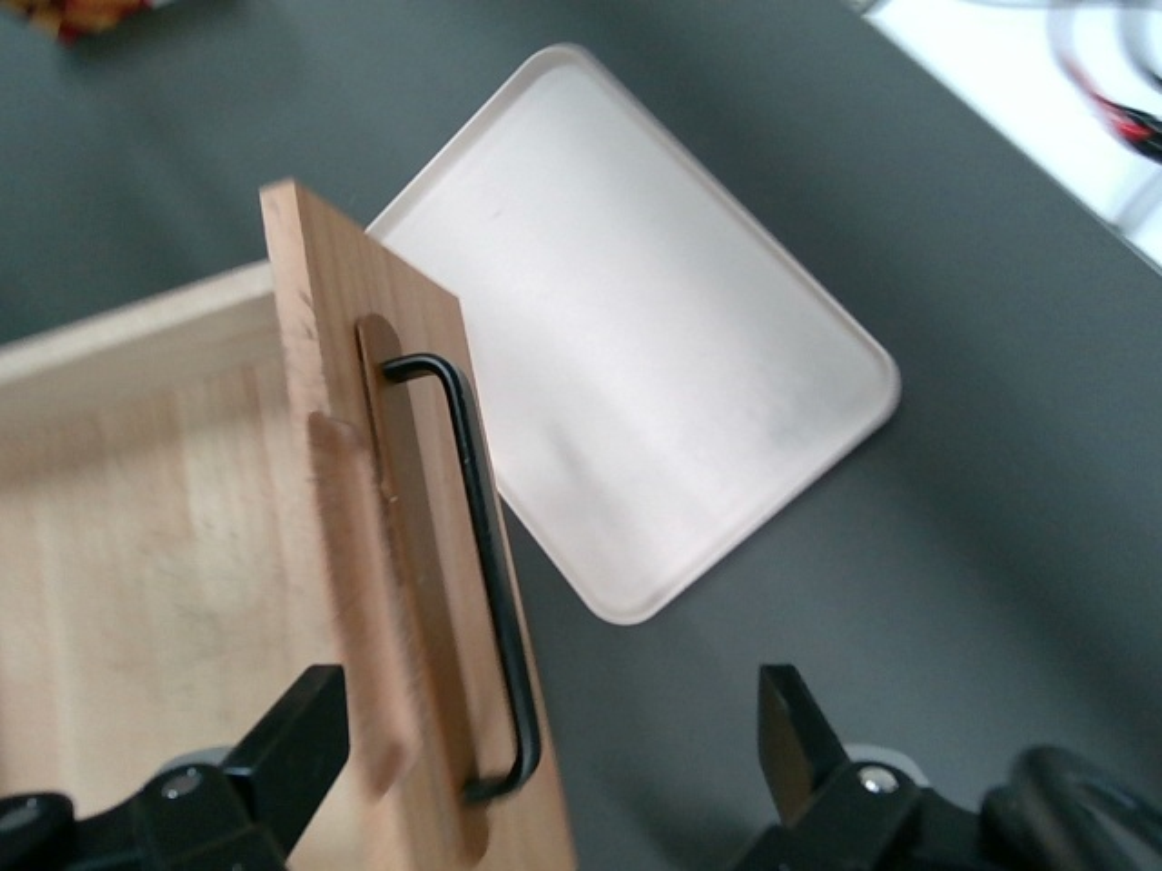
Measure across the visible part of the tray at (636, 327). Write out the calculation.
Physical span ≈ 39.7 cm
Opposite edges: (451, 141), (770, 518)
Apparent span = sqrt((770 - 451)^2 + (518 - 141)^2) = 494 px
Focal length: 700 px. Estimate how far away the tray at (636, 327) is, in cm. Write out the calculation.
Depth = focal length * physical span / apparent span = 700 * 39.7 / 494 = 56.3 cm
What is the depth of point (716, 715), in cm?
49.1
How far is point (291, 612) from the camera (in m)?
0.291
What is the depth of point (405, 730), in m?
0.182
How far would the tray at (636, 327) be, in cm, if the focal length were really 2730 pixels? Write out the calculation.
Depth = focal length * physical span / apparent span = 2730 * 39.7 / 494 = 219.4 cm
